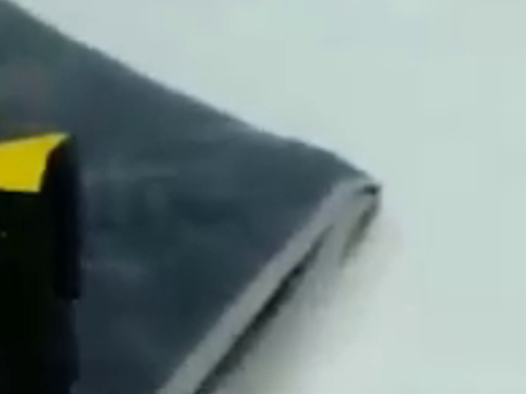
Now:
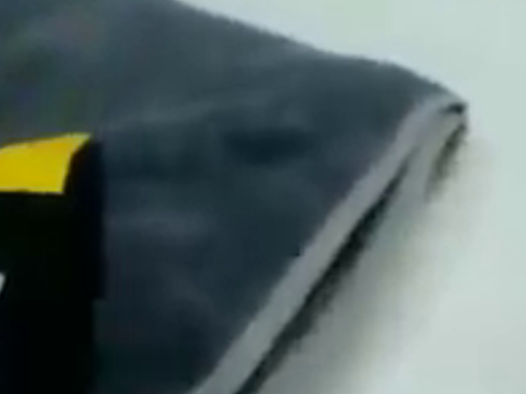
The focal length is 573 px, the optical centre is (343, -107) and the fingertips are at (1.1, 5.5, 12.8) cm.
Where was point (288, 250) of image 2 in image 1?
[223, 296]
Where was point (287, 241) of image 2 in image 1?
[222, 289]
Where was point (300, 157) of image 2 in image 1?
[235, 221]
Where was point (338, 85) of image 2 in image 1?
[270, 160]
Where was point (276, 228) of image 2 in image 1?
[212, 278]
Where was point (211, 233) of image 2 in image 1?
[156, 279]
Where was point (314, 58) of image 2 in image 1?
[249, 134]
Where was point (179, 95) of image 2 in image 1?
[127, 156]
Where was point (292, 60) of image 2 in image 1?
[230, 135]
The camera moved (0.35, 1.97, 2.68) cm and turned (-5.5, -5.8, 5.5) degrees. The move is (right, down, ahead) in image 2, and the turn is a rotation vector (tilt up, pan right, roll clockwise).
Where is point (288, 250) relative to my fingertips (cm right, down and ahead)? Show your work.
In image 1: (223, 296)
Lens distortion: too large to triangulate
Estimated depth ~ 13.3 cm
Right of the camera ~ -1.5 cm
Down from the camera ~ 9.7 cm
From the fingertips = (right, down, depth) - fingertips = (-1.5, 9.7, 13.3) - (1.1, 5.5, 12.8) = (-2.6, 4.2, 0.5) cm
Between the fingers? no
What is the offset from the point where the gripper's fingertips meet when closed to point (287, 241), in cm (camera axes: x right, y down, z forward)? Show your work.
In image 1: (222, 289)
Lens distortion: too large to triangulate
Estimated depth ~ 13.5 cm
Right of the camera ~ -1.5 cm
Down from the camera ~ 9.5 cm
From the fingertips = (right, down, depth) - fingertips = (-1.5, 9.5, 13.5) - (1.1, 5.5, 12.8) = (-2.6, 4.0, 0.7) cm
Between the fingers? no
